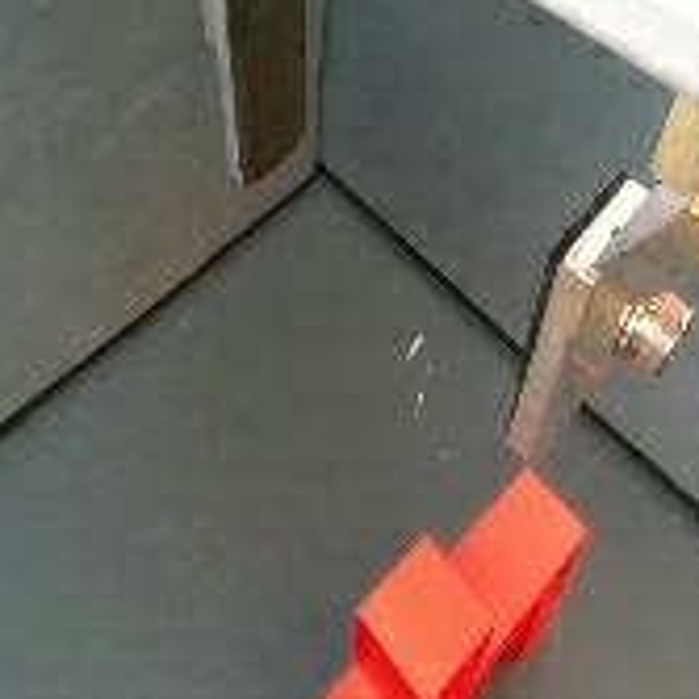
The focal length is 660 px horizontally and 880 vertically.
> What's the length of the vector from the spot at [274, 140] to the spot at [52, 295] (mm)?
Around 224 mm, point to point.
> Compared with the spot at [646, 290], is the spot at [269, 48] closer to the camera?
No
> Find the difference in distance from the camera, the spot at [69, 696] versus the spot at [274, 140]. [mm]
100 mm more distance.
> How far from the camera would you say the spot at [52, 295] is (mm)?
About 351 mm from the camera.
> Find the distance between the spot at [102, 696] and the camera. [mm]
Estimated at 277 mm.
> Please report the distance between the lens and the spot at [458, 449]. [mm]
That's 343 mm.
